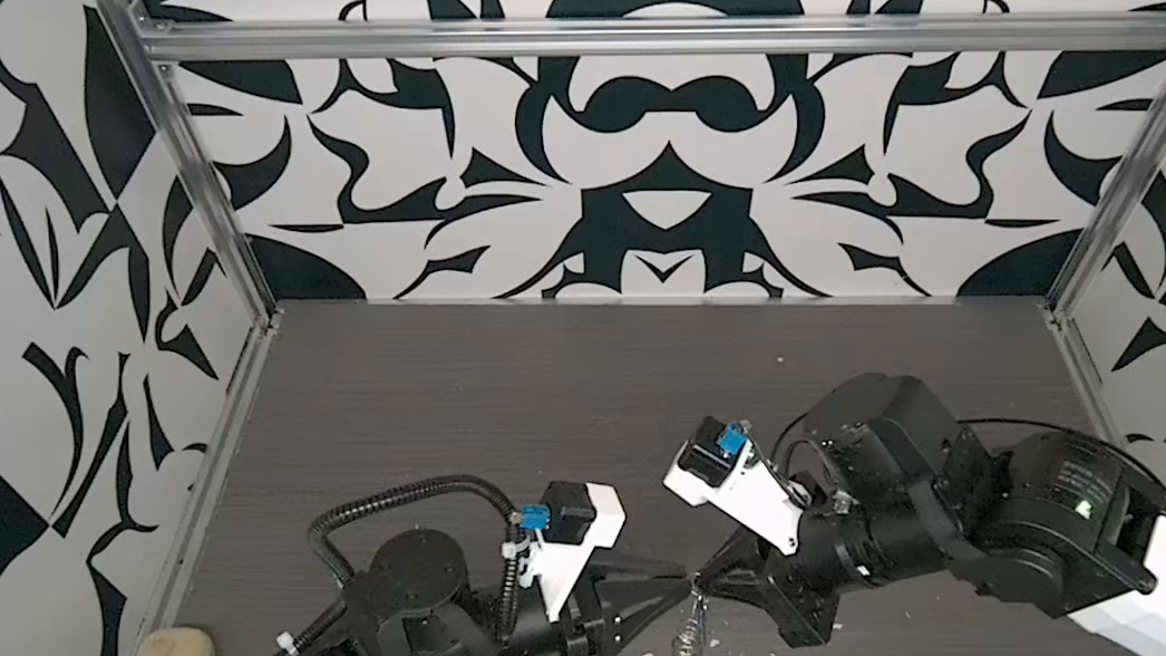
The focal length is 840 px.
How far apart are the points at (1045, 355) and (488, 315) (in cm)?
80.7
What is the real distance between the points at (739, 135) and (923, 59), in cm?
22.9
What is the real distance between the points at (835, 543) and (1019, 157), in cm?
80.6
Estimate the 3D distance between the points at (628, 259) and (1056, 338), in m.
0.634
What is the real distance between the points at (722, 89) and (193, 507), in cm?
84.4
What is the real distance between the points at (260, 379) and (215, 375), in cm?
5.7
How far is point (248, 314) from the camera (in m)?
1.256
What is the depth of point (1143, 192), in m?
1.097
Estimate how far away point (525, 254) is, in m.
1.210
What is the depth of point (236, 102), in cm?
103.6
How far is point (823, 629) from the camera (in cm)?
52.2
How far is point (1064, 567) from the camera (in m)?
0.403
